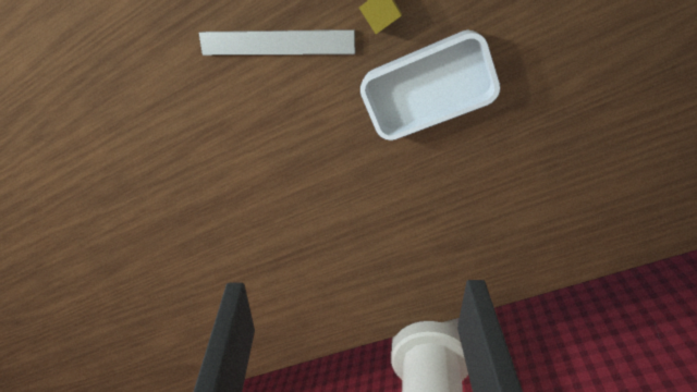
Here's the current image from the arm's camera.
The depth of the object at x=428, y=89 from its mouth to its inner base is 2 centimeters.
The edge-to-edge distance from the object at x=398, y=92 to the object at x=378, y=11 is 3 centimeters.
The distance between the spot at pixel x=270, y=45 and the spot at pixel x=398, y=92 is 12 centimeters.
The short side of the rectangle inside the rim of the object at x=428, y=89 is 5 centimeters.
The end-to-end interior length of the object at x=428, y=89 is 10 centimeters.
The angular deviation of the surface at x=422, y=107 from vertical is 90°.
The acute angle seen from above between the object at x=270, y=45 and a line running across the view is 1°.
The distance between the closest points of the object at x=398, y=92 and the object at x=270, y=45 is 2 centimeters.
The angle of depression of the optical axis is 63°.
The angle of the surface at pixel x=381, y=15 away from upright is 90°.
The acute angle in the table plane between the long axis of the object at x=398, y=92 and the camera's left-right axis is 24°.
